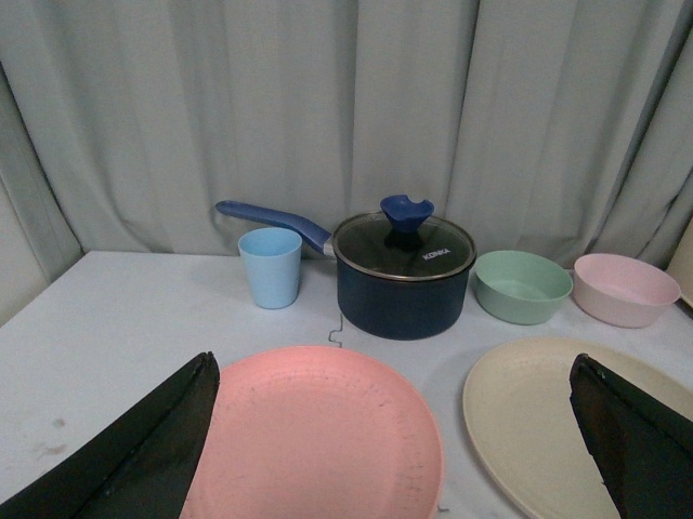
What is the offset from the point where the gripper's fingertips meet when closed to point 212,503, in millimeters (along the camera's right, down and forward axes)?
(-112, 161, 227)

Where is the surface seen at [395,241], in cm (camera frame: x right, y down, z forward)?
(5.8, -2.9, 51.2)

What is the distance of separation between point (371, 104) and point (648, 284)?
0.44m

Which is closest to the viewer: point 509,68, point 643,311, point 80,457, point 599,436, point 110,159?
point 80,457

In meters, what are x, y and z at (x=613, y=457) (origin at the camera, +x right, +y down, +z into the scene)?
(0.053, 0.038, 0.085)

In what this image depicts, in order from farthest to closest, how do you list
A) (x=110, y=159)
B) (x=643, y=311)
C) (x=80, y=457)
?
(x=110, y=159), (x=643, y=311), (x=80, y=457)

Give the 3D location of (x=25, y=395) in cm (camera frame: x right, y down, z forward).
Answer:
(-32.1, 13.0, 42.8)

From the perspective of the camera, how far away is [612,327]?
0.53 meters

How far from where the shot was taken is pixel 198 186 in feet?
1.88

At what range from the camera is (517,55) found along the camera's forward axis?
46.4 cm

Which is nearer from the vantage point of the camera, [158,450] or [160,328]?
[158,450]

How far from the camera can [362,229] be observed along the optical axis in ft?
1.76

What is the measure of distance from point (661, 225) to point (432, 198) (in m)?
0.32

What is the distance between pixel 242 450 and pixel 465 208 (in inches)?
15.75

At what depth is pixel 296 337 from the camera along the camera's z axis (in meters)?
0.51

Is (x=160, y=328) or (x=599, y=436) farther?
(x=160, y=328)

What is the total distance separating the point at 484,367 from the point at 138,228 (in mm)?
518

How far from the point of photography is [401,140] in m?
0.53

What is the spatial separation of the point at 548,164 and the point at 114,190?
1.914ft

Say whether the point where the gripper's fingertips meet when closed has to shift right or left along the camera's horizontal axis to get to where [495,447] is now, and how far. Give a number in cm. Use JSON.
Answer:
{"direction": "right", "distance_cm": 12.0}

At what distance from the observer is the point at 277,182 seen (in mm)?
565

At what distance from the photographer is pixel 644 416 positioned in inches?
3.05

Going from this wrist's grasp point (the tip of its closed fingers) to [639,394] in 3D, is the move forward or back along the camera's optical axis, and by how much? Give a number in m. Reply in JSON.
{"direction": "back", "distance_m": 0.018}

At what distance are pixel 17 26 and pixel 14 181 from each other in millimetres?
173

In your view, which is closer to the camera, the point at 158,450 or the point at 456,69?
the point at 158,450

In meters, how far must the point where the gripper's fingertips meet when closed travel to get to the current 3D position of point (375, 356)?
0.39

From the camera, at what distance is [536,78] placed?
0.48 metres
